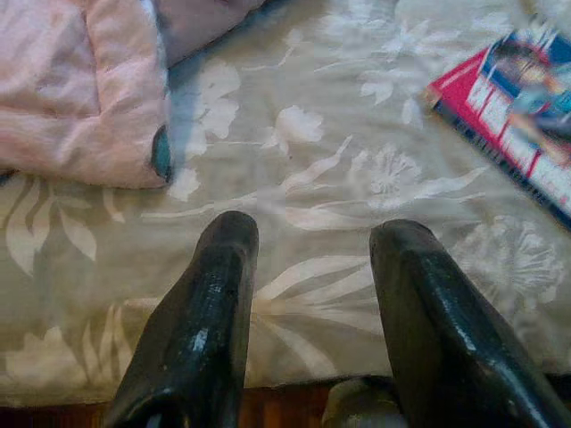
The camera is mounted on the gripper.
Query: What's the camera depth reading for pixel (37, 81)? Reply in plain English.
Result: I'd estimate 250 millimetres.
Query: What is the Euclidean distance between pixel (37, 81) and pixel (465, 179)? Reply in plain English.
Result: ~332 millimetres
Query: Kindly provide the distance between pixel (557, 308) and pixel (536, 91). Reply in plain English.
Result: I get 190 millimetres.
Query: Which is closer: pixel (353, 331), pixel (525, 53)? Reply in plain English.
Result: Pixel (353, 331), I think.
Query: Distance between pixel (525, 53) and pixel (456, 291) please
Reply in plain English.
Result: Close to 372 millimetres.
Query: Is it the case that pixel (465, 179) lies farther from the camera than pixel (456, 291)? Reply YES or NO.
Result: YES
